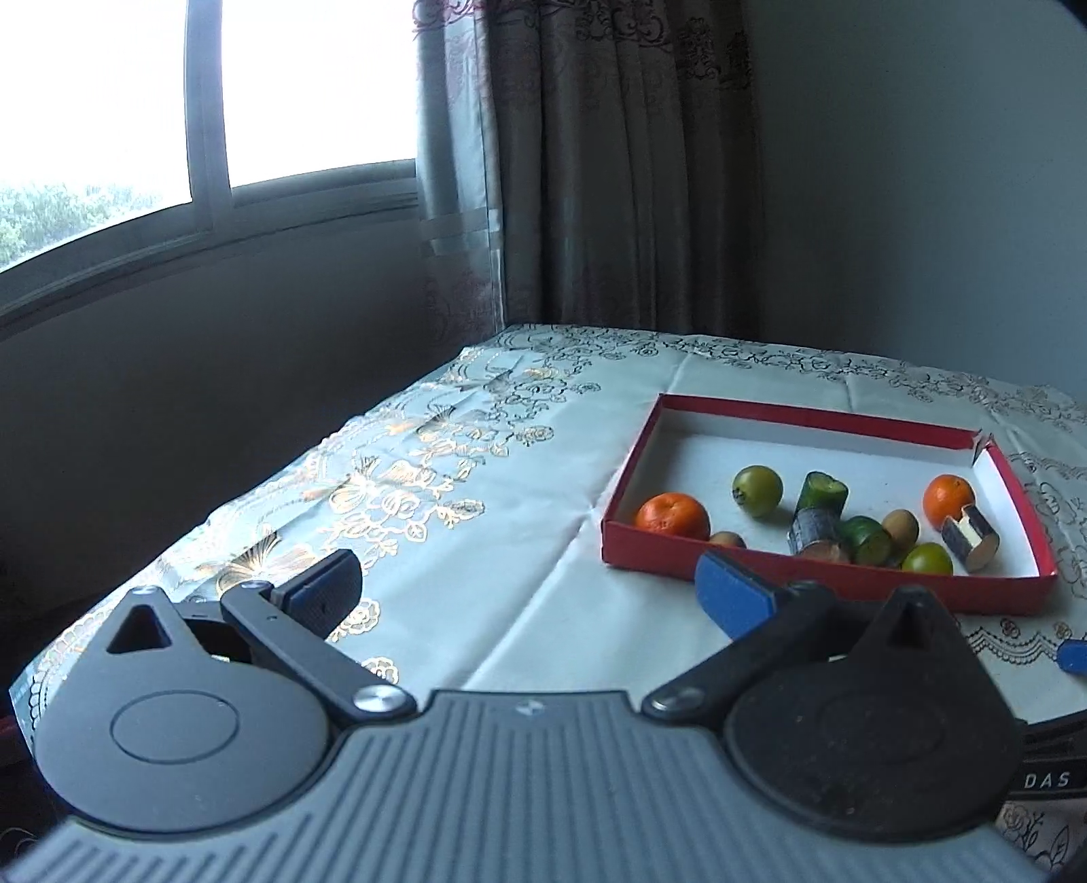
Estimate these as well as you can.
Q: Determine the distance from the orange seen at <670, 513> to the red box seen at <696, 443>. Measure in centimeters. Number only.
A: 14.7
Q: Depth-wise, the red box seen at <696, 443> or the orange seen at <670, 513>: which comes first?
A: orange
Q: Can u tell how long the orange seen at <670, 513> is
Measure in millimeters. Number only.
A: 42
